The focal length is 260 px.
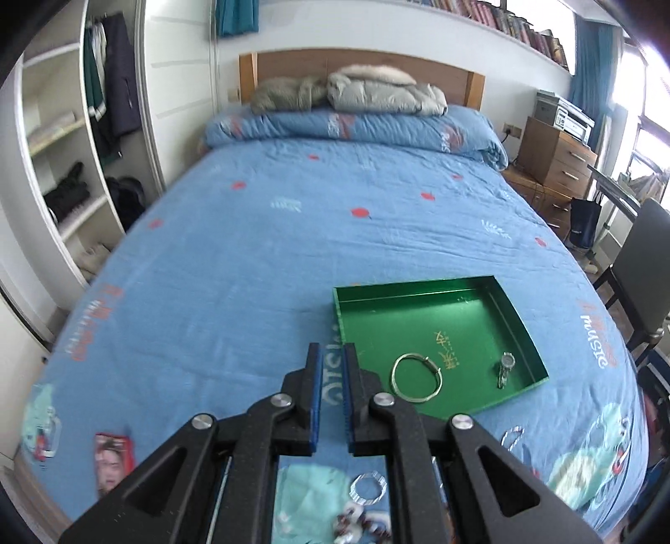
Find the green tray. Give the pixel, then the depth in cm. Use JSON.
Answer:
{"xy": [522, 333], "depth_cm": 32.9}

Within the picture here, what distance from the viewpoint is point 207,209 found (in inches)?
23.77

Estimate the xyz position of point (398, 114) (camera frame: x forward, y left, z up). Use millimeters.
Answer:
(993, -311, 789)

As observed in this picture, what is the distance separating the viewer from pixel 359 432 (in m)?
0.07

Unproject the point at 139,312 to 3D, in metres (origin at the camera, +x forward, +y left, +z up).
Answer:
(0.369, 0.348, -0.056)

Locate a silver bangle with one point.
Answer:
(417, 378)

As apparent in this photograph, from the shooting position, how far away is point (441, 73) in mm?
1084

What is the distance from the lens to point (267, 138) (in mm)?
1055

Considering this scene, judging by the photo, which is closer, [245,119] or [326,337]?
[326,337]

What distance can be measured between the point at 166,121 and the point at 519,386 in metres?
1.65

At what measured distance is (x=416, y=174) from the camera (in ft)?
2.64

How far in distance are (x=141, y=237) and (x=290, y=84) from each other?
0.98 metres

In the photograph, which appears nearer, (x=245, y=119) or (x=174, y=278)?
(x=174, y=278)

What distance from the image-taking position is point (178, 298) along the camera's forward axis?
0.39 metres

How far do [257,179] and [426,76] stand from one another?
4.277 feet

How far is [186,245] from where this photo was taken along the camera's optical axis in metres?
0.50

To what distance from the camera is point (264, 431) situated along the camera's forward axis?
0.210 feet

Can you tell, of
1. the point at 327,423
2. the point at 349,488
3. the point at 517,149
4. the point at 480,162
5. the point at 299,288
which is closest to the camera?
the point at 349,488

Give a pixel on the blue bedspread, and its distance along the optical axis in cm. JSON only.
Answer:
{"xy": [260, 260], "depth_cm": 46.2}

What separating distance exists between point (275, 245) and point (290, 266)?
0.07 meters
